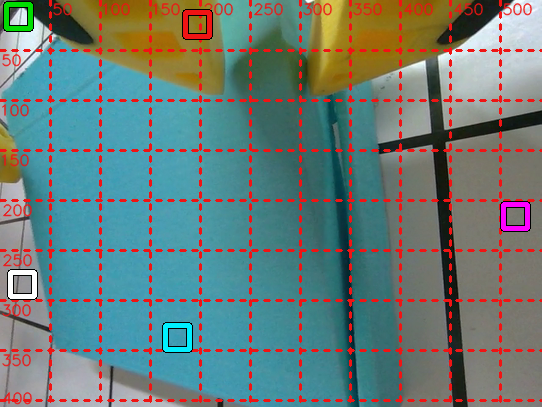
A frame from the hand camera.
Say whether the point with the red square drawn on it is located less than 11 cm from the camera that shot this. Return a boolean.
True
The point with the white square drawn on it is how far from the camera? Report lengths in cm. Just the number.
33.2
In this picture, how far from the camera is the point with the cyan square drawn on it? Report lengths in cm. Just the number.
13.5
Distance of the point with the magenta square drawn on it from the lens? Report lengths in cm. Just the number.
9.4
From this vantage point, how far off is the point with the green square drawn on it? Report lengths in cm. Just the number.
45.8
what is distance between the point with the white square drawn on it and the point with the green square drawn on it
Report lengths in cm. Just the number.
37.4
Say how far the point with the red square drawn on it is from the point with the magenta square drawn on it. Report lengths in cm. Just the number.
9.7
